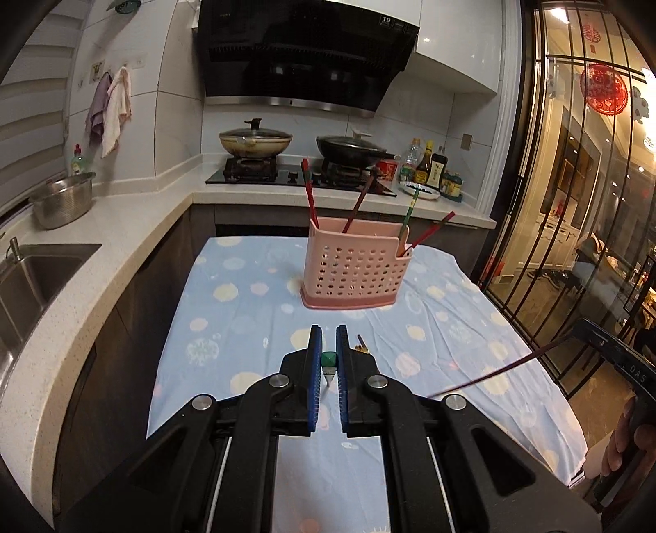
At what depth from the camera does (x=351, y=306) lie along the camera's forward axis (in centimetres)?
44.6

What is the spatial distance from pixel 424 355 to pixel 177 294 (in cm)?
68.7

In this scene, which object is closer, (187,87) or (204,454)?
(204,454)

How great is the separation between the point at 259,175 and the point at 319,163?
45.0 centimetres

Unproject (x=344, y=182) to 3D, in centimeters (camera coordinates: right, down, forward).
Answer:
(6.7, -35.6, 103.2)

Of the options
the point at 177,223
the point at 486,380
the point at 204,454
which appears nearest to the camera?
the point at 204,454

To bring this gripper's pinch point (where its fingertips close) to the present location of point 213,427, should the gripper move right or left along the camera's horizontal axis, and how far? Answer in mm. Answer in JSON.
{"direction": "left", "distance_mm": 30}

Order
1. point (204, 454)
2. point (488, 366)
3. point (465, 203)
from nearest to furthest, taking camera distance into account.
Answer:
point (204, 454)
point (488, 366)
point (465, 203)

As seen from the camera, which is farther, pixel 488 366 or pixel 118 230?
pixel 118 230

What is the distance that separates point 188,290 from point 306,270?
223 millimetres

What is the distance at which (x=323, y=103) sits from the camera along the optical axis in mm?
1077

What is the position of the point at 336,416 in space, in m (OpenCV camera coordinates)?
(0.010, 0.182, 0.266)

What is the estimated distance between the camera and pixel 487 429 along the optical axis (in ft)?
0.146

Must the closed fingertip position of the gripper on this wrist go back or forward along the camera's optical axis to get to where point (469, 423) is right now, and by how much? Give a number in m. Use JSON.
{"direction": "back", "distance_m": 0.083}

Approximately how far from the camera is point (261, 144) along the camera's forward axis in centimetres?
86.4

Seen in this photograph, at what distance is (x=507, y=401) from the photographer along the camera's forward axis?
290 millimetres

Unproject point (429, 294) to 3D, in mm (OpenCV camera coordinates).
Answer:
(222, 62, 527)

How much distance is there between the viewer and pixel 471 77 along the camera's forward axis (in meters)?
0.796

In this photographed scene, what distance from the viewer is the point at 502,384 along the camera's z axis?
0.321 meters

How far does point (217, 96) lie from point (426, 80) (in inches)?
45.45

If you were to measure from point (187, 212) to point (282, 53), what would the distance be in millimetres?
761

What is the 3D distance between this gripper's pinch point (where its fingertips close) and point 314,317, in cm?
28.8

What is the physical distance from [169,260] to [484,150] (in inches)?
56.92

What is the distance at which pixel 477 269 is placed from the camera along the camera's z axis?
118.9 cm

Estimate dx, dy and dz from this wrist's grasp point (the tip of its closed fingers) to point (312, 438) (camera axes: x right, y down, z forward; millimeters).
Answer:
(-18, 160, 106)

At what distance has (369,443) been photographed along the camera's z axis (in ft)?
0.782
